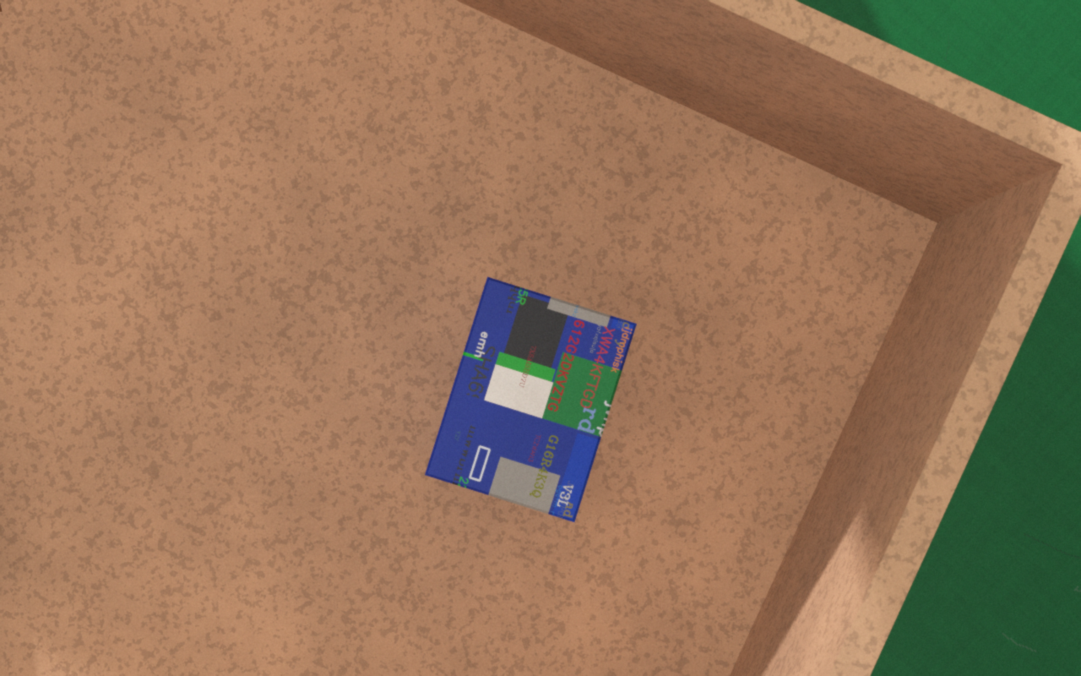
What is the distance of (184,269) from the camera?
0.698m

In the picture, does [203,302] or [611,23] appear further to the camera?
[203,302]

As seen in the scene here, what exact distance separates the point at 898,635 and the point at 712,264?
14.1cm

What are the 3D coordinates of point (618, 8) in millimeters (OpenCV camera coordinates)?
(23, -96, 594)

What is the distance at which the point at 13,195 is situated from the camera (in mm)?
699

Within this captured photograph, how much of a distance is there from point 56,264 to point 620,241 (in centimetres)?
19.3

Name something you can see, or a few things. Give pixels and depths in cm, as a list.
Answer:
- box [530,399]: 64.3 cm

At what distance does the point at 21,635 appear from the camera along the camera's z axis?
2.275ft

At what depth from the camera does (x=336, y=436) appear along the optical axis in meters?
0.696

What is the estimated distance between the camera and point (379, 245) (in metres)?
0.698

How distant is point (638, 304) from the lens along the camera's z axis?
698mm

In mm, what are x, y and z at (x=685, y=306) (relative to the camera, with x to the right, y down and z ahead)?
(49, -11, 698)

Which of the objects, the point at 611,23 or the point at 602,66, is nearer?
the point at 611,23

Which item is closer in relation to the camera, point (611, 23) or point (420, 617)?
point (611, 23)

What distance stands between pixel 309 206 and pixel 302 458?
0.086 metres

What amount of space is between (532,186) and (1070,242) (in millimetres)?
186

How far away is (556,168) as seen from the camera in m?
0.699

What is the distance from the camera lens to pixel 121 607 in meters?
0.694
